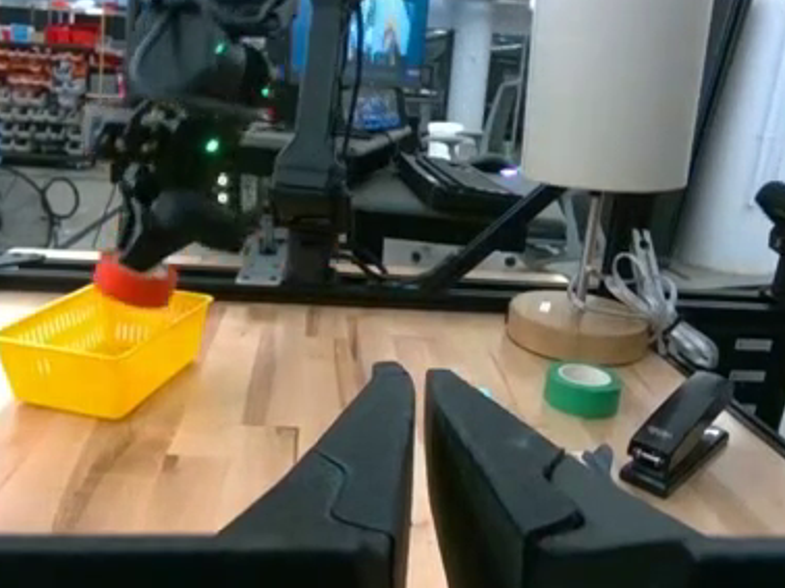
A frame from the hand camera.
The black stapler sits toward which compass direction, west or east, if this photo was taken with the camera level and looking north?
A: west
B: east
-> B
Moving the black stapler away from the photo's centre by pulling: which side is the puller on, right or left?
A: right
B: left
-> A
